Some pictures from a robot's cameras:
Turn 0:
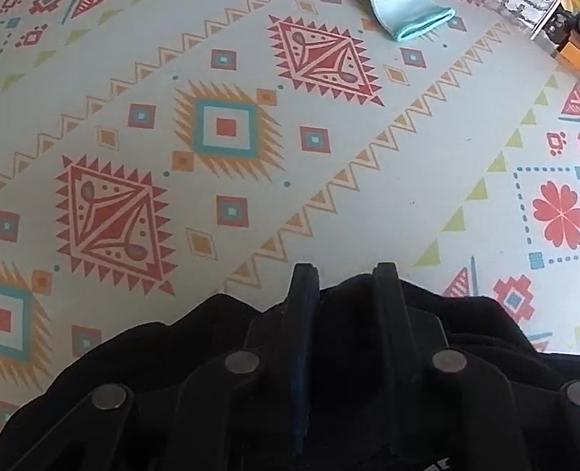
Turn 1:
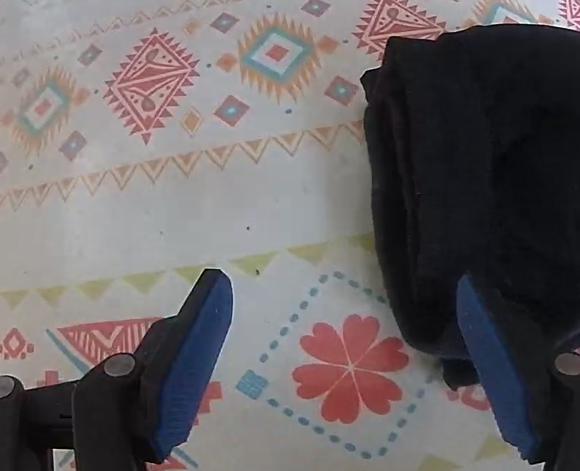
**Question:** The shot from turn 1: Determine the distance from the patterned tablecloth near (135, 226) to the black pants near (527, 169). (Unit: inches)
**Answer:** The patterned tablecloth near (135, 226) and the black pants near (527, 169) are 8.5 in apart.

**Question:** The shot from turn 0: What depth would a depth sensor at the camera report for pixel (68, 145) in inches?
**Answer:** Pixel (68, 145) sits 10.2 in from the camera.

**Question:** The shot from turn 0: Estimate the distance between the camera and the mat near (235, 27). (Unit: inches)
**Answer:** The distance between the lens and the mat near (235, 27) is 12.0 in.

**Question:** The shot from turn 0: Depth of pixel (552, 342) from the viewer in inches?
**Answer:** The distance from the camera to pixel (552, 342) is 9.7 in.

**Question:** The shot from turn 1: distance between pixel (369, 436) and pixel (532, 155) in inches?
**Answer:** A string stretched from pixel (369, 436) to pixel (532, 155) would measure 6.3 in.

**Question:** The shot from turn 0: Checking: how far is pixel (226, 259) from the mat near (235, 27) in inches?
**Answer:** Pixel (226, 259) and the mat near (235, 27) sit about 7.1 in from each other.

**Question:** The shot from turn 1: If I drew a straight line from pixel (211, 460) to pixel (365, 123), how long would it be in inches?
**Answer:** The real-world distance between pixel (211, 460) and pixel (365, 123) is approximately 7.8 in.

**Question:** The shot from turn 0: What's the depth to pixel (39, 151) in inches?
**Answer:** Measured from the camera, pixel (39, 151) is 10.0 in away.

